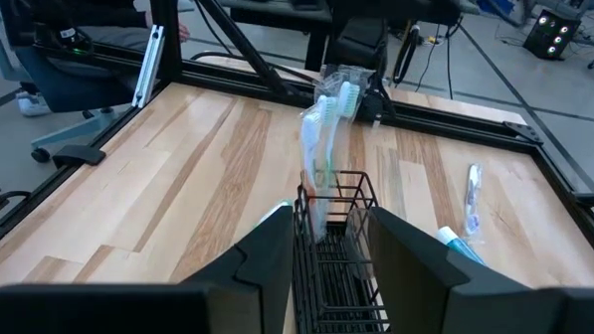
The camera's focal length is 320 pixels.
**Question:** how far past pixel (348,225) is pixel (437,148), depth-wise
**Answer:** roughly 0.219 metres

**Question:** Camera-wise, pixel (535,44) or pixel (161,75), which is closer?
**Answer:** pixel (161,75)

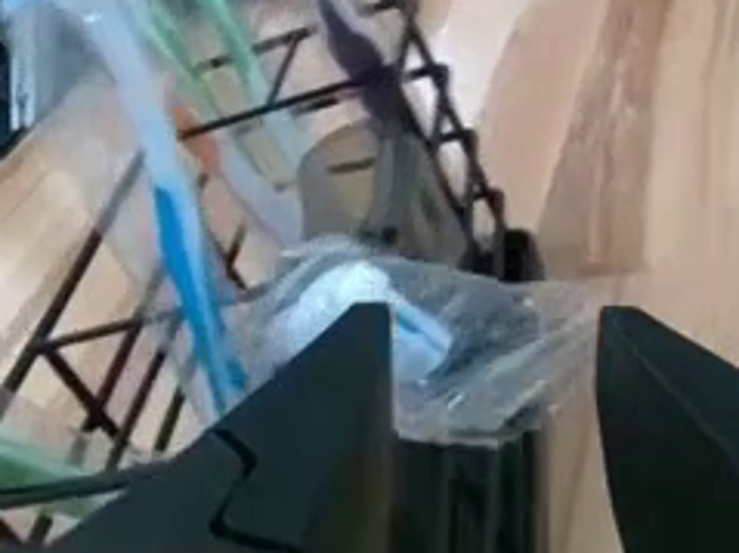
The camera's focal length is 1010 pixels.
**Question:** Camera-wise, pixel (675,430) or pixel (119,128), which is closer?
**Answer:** pixel (675,430)

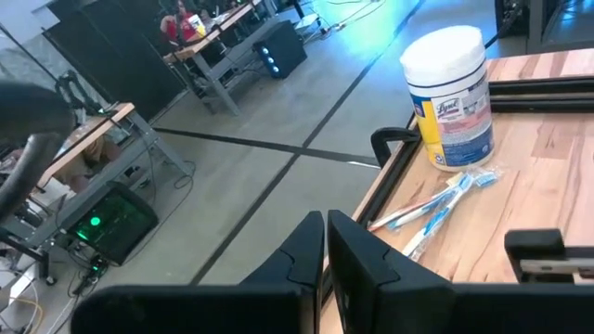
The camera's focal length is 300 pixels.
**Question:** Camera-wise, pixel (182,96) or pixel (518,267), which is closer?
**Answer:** pixel (518,267)

